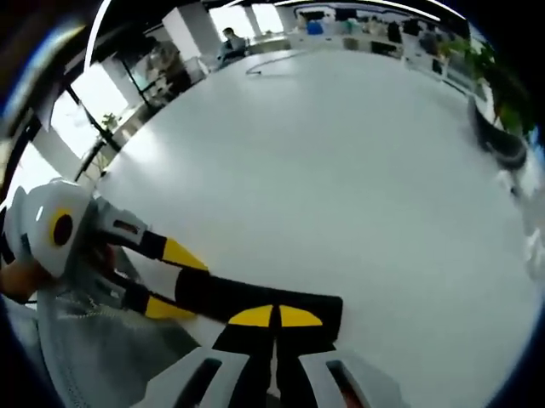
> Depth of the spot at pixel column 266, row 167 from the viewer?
212 mm
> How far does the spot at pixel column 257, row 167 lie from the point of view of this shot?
216 mm
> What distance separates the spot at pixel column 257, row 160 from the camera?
222 mm
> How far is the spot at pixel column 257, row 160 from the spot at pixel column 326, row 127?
110 mm
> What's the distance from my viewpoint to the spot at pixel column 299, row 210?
172 mm
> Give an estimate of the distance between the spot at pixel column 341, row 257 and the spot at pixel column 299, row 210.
61 mm
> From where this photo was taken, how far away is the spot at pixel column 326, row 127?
224 mm
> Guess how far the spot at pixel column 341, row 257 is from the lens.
140 mm
